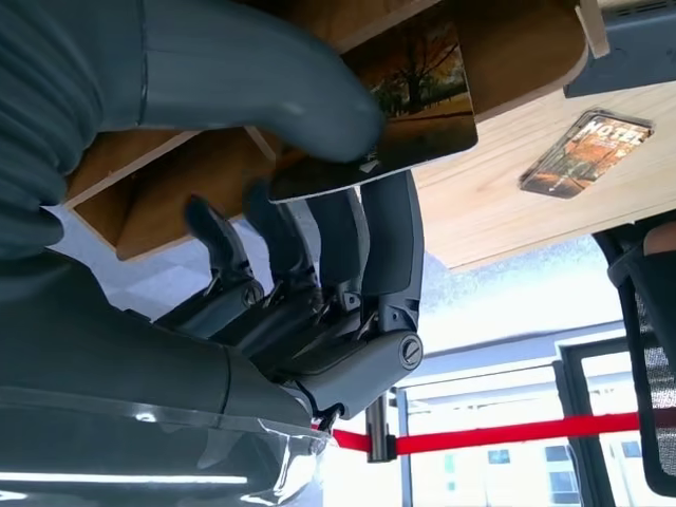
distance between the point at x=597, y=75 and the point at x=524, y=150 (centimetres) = 6.7
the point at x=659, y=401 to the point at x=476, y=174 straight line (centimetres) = 41.7
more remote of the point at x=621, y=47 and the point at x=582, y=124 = point at x=582, y=124
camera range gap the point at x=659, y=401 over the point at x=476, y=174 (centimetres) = 20.9
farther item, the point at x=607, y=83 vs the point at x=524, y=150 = point at x=524, y=150
